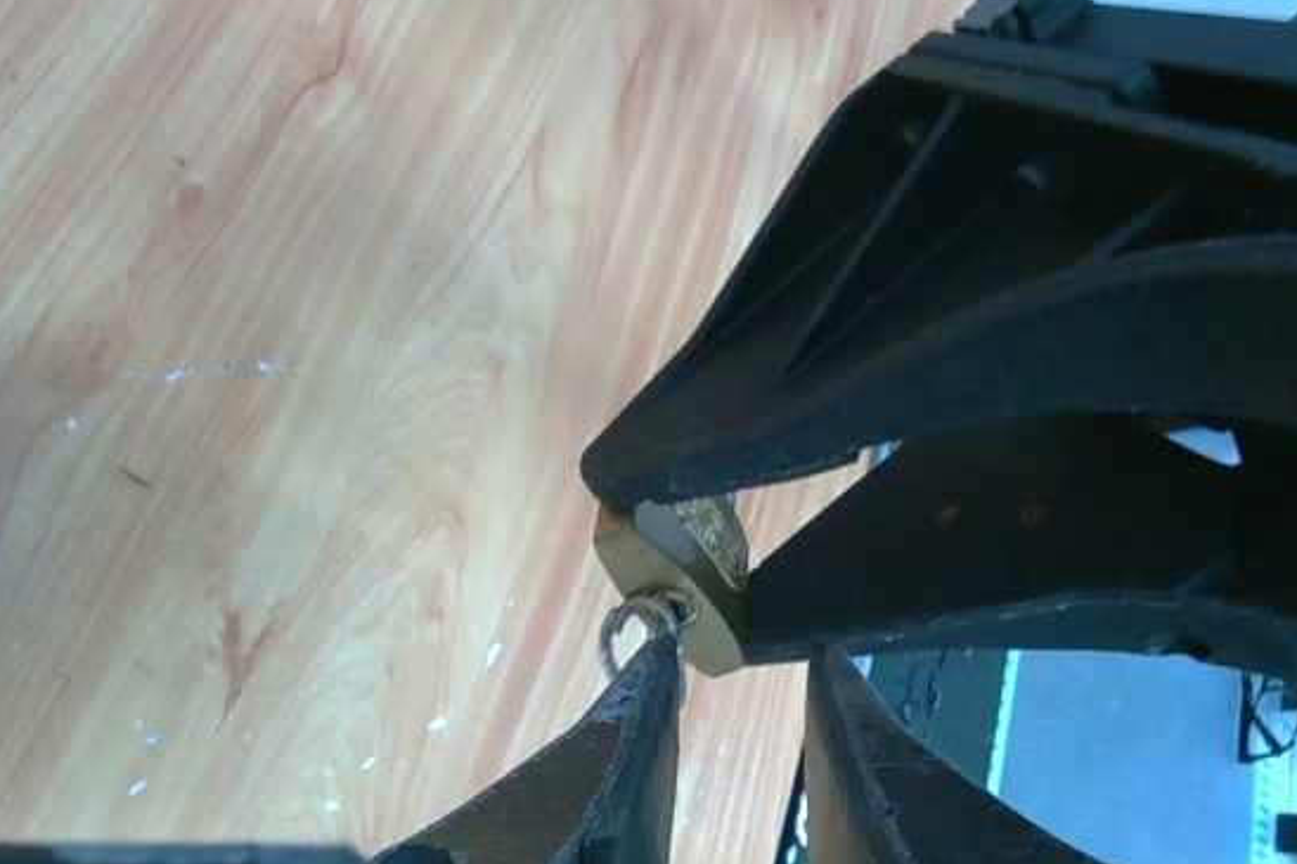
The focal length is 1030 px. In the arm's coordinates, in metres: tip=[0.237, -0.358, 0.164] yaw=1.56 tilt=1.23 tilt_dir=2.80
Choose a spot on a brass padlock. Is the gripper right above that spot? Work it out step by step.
Brass padlock: pixel (668, 543)
Spot straight below the gripper: (324, 697)
Error right in the image ≈ -0.002 m
Error up in the image ≈ 0.019 m
Image right, in the arm's axes = (cos(yaw), sin(yaw)) = (cos(1.56), sin(1.56)) = (0.011, 1.000)
Image up, in the arm's axes = (-sin(yaw), cos(yaw)) = (-1.000, 0.011)
Move = error right × image right + error up × image up = -0.002 × (0.011, 1.000) + 0.019 × (-1.000, 0.011) = (-0.019, -0.002) m
Target = tip + move = (0.237, -0.358) + (-0.019, -0.002) = (0.218, -0.360) m
Distance to move = √((-0.019)² + (-0.002)²) = 0.019 m
Lined up (within 0.02 m)? 0.019 < 0.02, so yes
